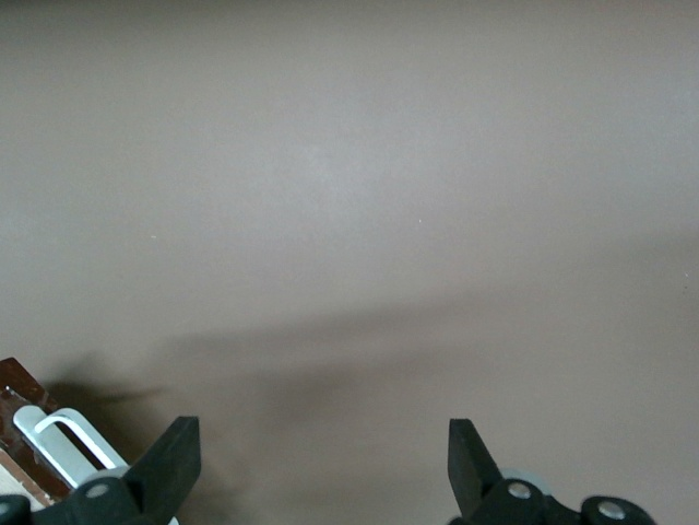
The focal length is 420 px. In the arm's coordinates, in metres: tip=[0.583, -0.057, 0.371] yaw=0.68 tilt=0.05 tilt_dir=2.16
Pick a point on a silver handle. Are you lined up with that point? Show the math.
Silver handle: pixel (69, 444)
Where the gripper would land: (340, 276)
Offset right in the picture ≈ -0.252 m
Offset up in the picture ≈ -0.135 m
Picture right, in the arm's axes = (cos(yaw), sin(yaw)) = (cos(0.68), sin(0.68)) = (0.778, 0.629)
Picture up, in the arm's axes = (-sin(yaw), cos(yaw)) = (-0.629, 0.778)
Move = offset right × picture right + offset up × picture up = -0.252 × (0.778, 0.629) + (-0.135) × (-0.629, 0.778) = (-0.111, -0.264) m
Target = tip + move = (0.583, -0.057) + (-0.111, -0.264) = (0.472, -0.321) m
Length of the move = √((-0.111)² + (-0.264)²) = 0.286 m
Lined up (within 0.02 m)? 0.286 ≥ 0.02, so no
